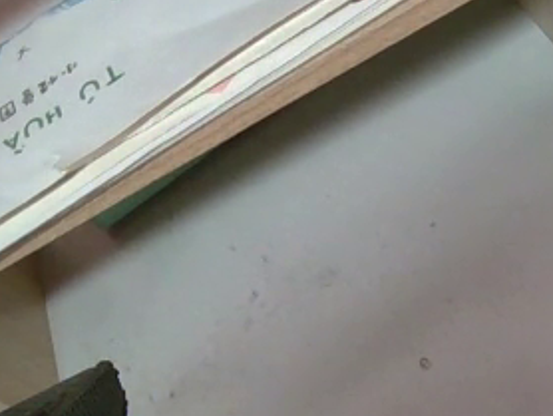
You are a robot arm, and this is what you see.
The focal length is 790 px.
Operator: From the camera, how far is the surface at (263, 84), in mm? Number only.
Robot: 285
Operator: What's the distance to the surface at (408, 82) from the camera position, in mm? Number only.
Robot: 436
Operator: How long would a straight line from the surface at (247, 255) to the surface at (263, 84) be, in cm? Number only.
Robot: 14.6
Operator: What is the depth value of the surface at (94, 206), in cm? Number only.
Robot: 29.8
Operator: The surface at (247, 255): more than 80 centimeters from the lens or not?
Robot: No.
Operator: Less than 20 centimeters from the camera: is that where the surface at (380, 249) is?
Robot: No.
